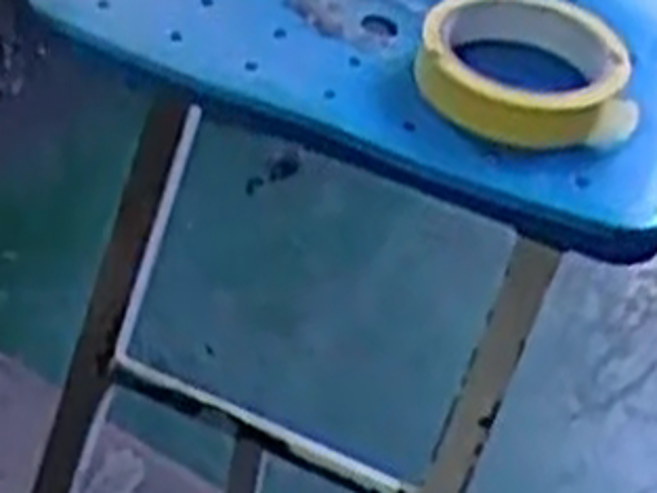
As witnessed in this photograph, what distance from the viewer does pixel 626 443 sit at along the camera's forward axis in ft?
5.011

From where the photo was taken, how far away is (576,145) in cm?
74.0

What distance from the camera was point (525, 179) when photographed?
2.362 feet

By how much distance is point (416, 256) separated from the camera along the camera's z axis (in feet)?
5.849

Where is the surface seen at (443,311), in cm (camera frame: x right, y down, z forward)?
(12.4, 7.0, 175.6)

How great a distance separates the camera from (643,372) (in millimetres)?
1631

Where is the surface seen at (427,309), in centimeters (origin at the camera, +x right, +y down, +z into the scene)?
(10.6, 6.8, 175.8)

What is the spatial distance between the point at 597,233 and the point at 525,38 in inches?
4.69

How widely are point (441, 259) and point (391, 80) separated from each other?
103.1 centimetres

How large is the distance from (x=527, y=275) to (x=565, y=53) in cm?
17.4

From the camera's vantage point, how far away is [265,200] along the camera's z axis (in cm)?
168.4

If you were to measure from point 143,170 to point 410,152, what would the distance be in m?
0.264

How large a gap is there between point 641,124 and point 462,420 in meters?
0.235

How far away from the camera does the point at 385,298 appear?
1724 mm

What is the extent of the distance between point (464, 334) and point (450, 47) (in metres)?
1.025

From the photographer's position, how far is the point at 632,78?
777 millimetres

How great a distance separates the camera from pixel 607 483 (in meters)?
1.472

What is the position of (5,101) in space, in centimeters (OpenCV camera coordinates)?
(-36.4, -16.3, 174.9)
